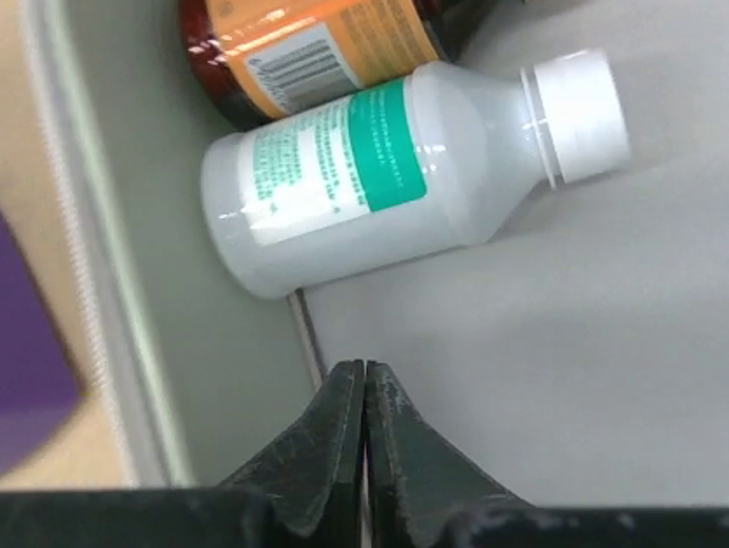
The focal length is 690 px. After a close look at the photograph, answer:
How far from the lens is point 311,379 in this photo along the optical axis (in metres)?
0.204

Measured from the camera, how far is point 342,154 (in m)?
0.158

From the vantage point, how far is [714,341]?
0.176m

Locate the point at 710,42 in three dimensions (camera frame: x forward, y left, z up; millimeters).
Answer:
(174, -88, 59)

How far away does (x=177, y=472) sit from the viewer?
142 millimetres

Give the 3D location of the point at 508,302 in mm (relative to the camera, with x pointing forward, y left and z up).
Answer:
(192, -40, -8)

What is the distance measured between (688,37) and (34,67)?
0.513 feet

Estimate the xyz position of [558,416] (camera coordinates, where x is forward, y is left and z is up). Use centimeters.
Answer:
(18.9, -5.4, -3.9)

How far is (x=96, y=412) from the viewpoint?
0.246 meters

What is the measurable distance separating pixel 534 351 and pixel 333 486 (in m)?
0.122

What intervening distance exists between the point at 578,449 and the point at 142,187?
132 mm

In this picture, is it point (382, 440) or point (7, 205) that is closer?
point (382, 440)

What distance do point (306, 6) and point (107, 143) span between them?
0.055 metres

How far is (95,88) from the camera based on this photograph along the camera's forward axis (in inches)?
5.95

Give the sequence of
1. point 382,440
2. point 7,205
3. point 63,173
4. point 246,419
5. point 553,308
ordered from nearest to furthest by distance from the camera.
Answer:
point 382,440, point 63,173, point 246,419, point 553,308, point 7,205

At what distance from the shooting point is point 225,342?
169 mm

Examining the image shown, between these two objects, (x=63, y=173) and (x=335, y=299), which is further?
(x=335, y=299)

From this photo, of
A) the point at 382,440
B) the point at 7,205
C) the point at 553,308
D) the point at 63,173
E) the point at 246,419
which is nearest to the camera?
the point at 382,440

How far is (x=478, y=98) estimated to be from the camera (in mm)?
156

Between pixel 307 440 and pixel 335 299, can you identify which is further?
pixel 335 299

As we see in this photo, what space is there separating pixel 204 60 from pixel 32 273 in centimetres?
12.9

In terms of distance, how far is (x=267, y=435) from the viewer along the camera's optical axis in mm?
174

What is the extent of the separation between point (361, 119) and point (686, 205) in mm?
88
